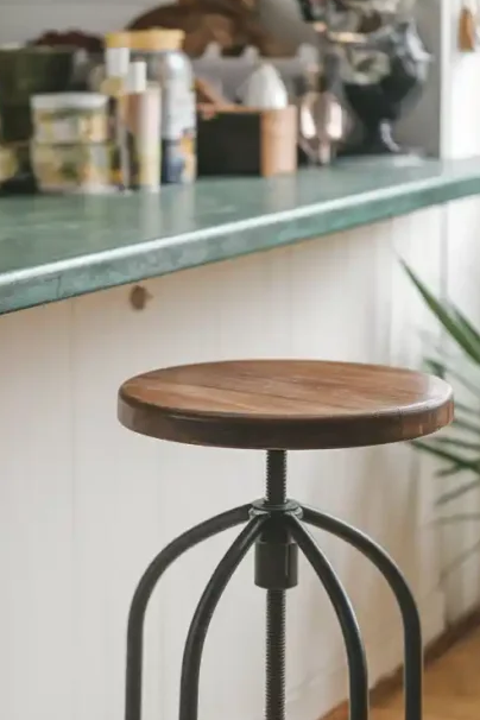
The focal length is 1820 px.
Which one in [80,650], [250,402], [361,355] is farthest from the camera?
[361,355]

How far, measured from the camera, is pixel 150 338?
258 centimetres

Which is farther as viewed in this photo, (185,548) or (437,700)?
(437,700)

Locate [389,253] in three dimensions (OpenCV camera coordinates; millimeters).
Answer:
(267, -191, 3276)

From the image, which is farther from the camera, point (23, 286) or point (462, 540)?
point (462, 540)

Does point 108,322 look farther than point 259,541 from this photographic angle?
Yes

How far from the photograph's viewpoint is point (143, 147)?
286 cm

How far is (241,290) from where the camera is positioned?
2.79 meters

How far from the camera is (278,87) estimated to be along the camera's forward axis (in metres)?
3.15

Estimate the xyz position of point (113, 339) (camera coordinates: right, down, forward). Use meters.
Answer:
(-0.17, -0.03, 2.50)

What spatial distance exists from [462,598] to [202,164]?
1134 mm

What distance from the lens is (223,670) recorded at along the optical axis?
2833 mm

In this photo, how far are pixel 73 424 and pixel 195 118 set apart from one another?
85 cm

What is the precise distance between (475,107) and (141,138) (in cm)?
96

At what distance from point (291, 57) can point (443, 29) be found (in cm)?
29

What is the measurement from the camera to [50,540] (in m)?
2.39

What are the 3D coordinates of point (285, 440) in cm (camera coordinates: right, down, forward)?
(5, 8, 182)

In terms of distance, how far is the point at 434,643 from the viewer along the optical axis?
3.58 metres

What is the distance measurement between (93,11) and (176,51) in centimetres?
67

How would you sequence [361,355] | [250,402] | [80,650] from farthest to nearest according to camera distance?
[361,355] > [80,650] > [250,402]

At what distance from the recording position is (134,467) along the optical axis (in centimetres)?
258

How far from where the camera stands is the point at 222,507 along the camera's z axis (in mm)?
2810

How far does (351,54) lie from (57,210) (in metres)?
0.91
